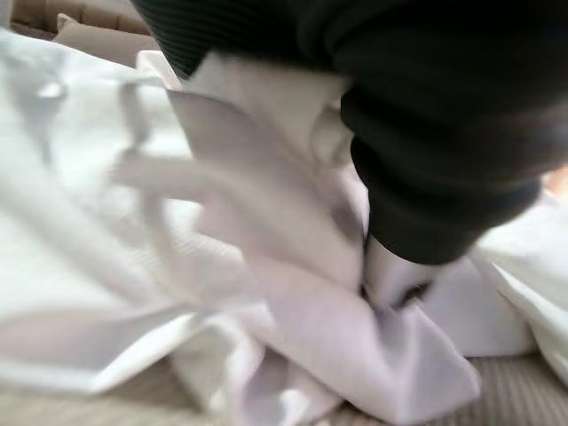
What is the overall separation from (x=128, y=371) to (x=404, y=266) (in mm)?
75

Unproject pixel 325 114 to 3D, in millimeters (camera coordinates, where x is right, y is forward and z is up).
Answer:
(8, 62, 26)

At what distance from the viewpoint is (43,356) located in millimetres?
76

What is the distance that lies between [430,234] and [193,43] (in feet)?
0.219

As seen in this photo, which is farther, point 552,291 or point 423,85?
point 552,291

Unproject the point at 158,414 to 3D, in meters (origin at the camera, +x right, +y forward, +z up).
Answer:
(-0.035, 0.073, -0.048)

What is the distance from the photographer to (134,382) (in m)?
0.076

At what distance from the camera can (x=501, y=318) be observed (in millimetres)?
105

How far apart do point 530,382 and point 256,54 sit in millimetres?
136

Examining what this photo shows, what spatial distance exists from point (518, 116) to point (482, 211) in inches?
0.72

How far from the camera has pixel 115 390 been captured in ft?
0.246

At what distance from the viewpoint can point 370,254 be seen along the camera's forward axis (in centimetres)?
7.3

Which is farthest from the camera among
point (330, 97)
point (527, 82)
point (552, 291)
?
point (552, 291)

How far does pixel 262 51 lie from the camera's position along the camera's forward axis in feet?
0.191

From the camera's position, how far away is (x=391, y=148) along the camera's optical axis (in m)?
0.050

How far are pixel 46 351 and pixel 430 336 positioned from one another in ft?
0.355

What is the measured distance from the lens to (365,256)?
7.5 centimetres

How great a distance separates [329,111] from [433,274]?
4.7cm

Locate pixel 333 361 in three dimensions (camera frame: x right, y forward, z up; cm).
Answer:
(1.0, 7.0, -3.3)

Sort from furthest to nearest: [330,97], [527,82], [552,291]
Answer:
1. [552,291]
2. [330,97]
3. [527,82]

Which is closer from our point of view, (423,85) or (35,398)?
(423,85)

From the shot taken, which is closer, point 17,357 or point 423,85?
point 423,85

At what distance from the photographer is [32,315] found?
0.254ft
